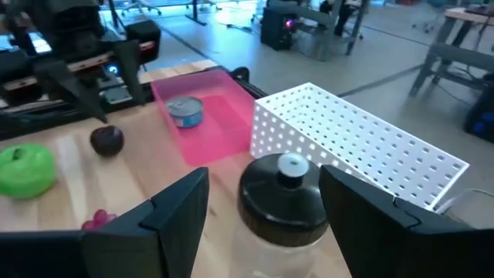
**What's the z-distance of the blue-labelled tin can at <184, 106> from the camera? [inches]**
22.2

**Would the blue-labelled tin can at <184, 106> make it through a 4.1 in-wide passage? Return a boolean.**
true

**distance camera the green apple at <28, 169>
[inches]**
14.1

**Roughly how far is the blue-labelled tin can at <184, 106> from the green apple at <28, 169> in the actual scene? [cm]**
29.3

